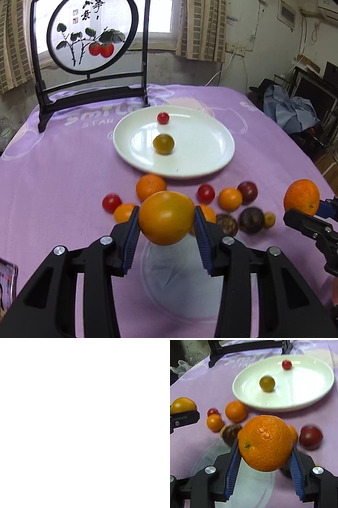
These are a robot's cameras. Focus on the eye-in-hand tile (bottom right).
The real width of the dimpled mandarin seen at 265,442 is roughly 4.4 cm.
